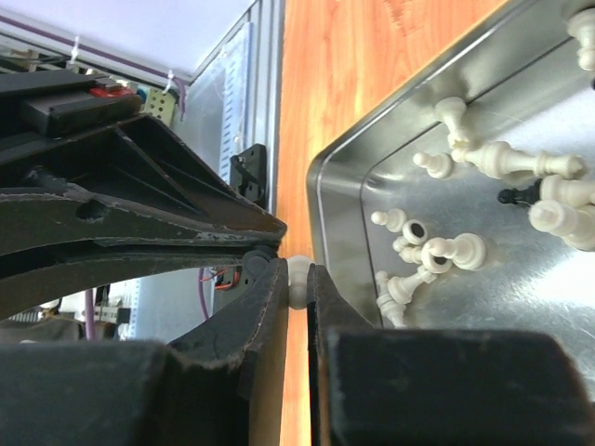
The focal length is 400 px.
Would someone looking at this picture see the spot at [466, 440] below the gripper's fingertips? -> Yes.
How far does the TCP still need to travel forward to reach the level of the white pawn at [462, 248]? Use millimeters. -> Roughly 43 millimeters ahead of the tips.
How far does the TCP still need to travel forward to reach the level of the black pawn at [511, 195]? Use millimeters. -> Roughly 54 millimeters ahead of the tips.
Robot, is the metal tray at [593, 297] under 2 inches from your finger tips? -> No
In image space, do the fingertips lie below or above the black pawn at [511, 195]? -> The fingertips appear below the black pawn at [511, 195] in the picture.
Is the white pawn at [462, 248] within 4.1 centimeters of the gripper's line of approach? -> No
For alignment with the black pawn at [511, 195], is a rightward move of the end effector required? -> Yes
